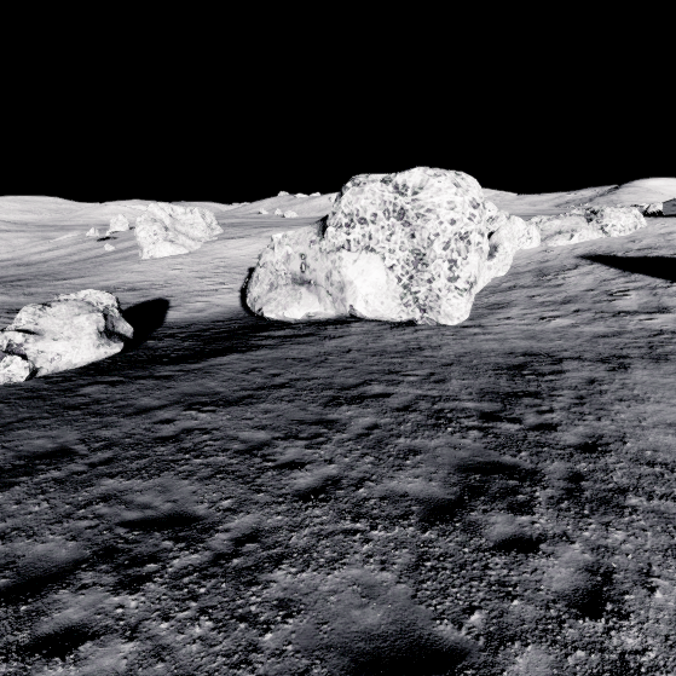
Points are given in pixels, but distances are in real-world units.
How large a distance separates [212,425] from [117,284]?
38593 mm

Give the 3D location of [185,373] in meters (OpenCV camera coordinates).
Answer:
(-5.51, 1.26, 13.97)

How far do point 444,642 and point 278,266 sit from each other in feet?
65.6

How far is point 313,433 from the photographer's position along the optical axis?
29.4ft

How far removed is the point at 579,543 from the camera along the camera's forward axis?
18.2 feet

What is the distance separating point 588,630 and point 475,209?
52.9 ft

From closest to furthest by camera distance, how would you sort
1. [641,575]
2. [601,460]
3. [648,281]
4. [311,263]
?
1. [641,575]
2. [601,460]
3. [311,263]
4. [648,281]

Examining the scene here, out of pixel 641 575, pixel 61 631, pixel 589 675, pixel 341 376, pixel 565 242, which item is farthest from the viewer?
pixel 565 242

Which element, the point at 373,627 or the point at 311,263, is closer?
the point at 373,627

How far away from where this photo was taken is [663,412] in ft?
31.0

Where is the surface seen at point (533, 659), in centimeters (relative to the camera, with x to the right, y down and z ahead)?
(203, 334, 402)

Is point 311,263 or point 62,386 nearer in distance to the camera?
point 62,386

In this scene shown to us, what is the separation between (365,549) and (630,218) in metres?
40.4

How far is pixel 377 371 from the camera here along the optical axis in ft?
42.9

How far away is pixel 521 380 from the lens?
11.8 meters

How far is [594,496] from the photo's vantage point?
6538mm

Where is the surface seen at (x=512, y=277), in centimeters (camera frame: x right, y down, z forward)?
(1277, -445, 2844)

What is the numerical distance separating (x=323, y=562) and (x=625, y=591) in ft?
12.4

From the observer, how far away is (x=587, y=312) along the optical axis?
19.0 metres

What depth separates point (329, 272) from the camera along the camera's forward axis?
19237 mm

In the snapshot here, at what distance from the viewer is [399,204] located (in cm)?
1729

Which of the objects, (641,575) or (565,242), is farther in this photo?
(565,242)

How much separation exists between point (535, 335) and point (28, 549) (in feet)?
55.9
